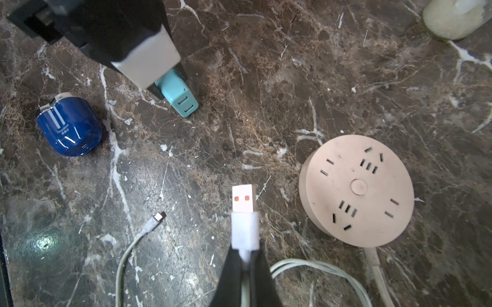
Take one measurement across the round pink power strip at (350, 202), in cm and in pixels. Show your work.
Physical size ≈ 10.0 cm
Edge pixels: (334, 236), (381, 142)
Apparent size = sqrt((381 - 334)^2 + (236 - 142)^2) = 105 px
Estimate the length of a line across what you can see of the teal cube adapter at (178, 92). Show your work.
Physical size ≈ 2.5 cm
Edge pixels: (168, 101), (187, 86)
Apparent size = sqrt((187 - 168)^2 + (101 - 86)^2) = 24 px
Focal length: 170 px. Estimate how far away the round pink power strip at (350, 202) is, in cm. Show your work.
Depth = focal length * physical size / apparent size = 170 * 10.0 / 105 = 16.2 cm
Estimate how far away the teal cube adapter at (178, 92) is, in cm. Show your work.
Depth = focal length * physical size / apparent size = 170 * 2.5 / 24 = 17.7 cm
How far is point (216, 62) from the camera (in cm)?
24.2
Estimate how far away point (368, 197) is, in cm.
16.3
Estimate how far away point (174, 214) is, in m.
0.20
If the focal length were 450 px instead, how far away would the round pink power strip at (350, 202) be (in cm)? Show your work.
Depth = focal length * physical size / apparent size = 450 * 10.0 / 105 = 42.9 cm
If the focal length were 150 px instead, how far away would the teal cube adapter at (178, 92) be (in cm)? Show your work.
Depth = focal length * physical size / apparent size = 150 * 2.5 / 24 = 15.6 cm
